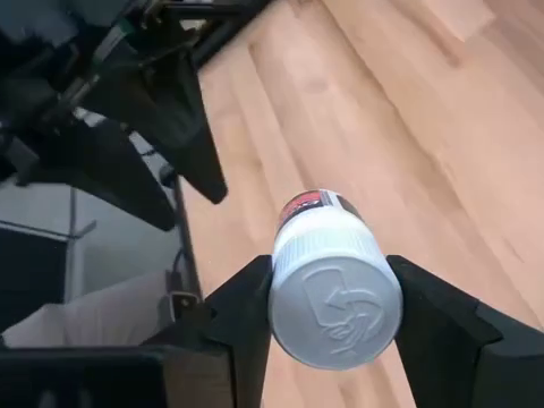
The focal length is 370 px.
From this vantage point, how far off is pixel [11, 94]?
About 171 mm from the camera.
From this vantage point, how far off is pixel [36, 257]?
About 2241 mm from the camera.
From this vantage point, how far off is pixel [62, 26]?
About 158 mm from the camera.
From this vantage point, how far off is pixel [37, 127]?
About 192 mm from the camera.
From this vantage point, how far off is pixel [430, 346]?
About 74 mm from the camera.
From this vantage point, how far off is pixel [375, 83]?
About 434 mm from the camera.
